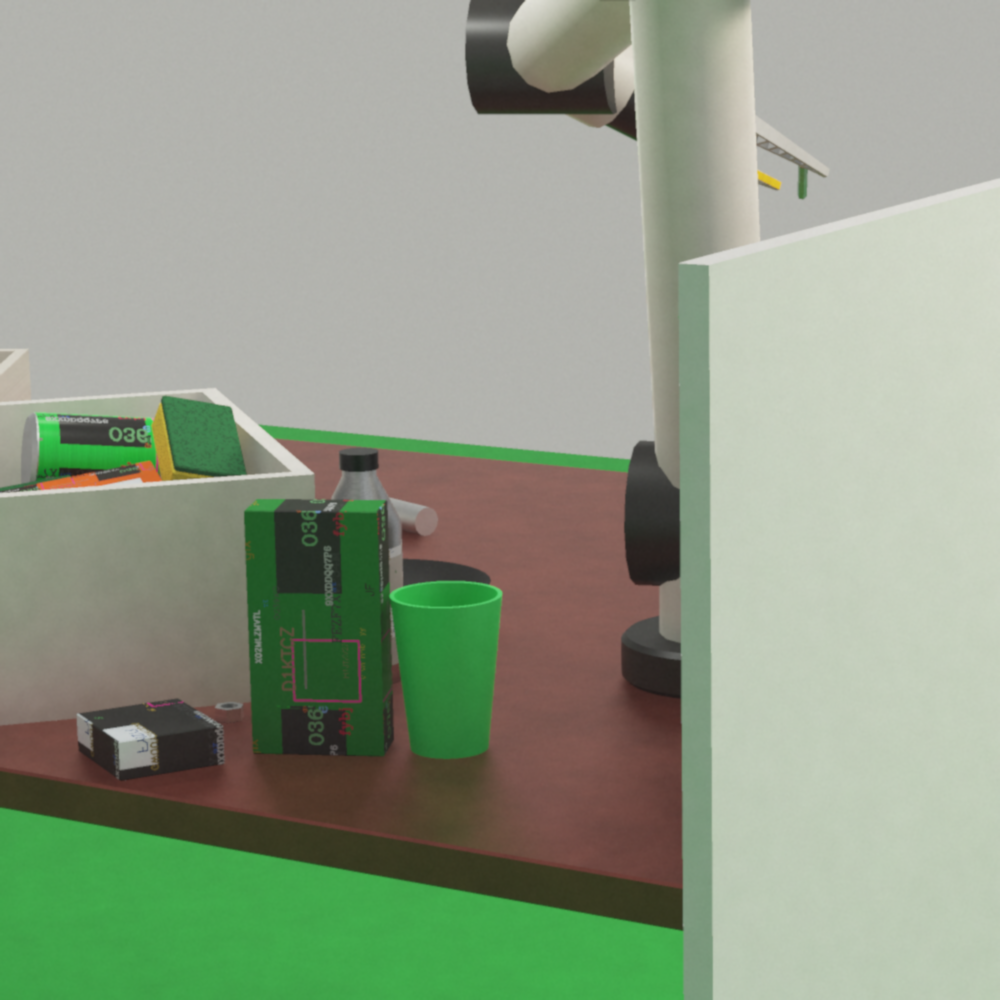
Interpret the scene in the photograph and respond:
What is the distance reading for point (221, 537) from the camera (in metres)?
2.250

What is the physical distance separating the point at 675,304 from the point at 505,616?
0.427 m

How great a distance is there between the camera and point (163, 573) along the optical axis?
7.361 feet

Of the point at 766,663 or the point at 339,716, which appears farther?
the point at 339,716

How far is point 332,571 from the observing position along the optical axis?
211.2 cm

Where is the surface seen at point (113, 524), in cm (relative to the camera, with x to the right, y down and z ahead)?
(-28.2, 1.8, 222.6)

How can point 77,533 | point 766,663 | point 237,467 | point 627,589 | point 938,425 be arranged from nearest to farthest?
1. point 766,663
2. point 938,425
3. point 77,533
4. point 237,467
5. point 627,589

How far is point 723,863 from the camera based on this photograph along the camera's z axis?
1845mm

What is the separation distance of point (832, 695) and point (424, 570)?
0.714 meters

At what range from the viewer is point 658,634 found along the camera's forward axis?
2.315 m

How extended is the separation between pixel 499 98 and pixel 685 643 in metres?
0.889

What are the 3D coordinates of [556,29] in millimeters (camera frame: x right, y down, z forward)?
(44, -368, 2383)

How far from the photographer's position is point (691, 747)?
1.824m

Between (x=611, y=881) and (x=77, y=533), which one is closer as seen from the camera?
(x=611, y=881)

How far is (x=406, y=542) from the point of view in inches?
110.34

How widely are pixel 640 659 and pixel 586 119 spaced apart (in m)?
0.561

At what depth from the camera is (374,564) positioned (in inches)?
82.95
